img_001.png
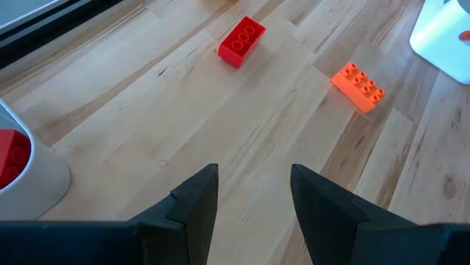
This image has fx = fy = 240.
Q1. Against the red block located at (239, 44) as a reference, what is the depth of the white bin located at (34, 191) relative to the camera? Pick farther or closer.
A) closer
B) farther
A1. A) closer

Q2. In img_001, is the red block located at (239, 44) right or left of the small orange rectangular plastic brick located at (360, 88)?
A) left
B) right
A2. A) left

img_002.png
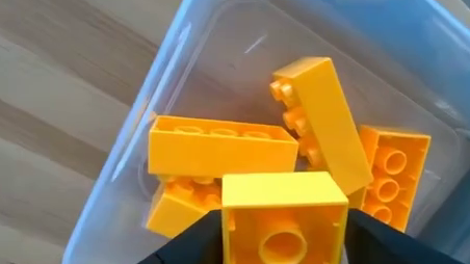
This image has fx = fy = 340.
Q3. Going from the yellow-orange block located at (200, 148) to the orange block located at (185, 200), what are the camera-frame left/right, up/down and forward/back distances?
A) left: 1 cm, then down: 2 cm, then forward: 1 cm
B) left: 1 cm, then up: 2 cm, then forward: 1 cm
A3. A) left: 1 cm, then down: 2 cm, then forward: 1 cm

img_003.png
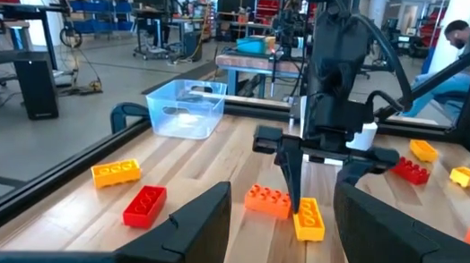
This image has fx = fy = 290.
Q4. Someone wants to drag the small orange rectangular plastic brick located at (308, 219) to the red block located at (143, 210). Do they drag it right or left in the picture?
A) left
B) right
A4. A) left

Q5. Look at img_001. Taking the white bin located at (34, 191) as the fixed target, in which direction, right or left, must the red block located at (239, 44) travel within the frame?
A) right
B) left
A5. B) left

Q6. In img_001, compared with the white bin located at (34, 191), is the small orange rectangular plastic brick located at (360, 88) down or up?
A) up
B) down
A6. A) up

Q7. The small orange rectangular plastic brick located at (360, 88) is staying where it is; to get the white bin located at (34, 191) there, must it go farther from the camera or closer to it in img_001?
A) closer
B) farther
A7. B) farther

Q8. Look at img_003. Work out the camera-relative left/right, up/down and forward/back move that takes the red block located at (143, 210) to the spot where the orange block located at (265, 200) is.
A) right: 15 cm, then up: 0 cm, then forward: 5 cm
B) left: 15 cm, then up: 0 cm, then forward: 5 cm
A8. A) right: 15 cm, then up: 0 cm, then forward: 5 cm

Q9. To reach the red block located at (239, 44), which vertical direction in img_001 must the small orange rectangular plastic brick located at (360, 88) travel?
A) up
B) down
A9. A) up

